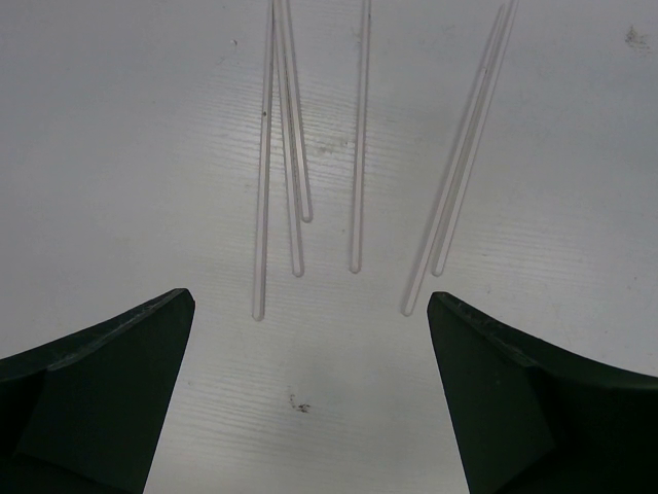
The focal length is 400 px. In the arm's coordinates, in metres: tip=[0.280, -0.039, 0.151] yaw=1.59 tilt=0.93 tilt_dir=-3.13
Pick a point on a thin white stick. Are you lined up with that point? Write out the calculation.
Thin white stick: at (360, 154)
Going straight down, the gripper lands at: (315, 285)
Offset right in the picture ≈ 0.032 m
Offset up in the picture ≈ 0.093 m
Picture right, in the arm's axes = (cos(yaw), sin(yaw)) = (cos(1.59), sin(1.59)) = (-0.019, 1.000)
Picture up, in the arm's axes = (-sin(yaw), cos(yaw)) = (-1.000, -0.019)
Move = offset right × picture right + offset up × picture up = 0.032 × (-0.019, 1.000) + 0.093 × (-1.000, -0.019) = (-0.094, 0.030) m
New position = tip + move = (0.280, -0.039) + (-0.094, 0.030) = (0.186, -0.009) m
Length of the move = √((-0.094)² + 0.030²) = 0.099 m
Lined up (within 0.02 m)? 0.099 ≥ 0.02, so no
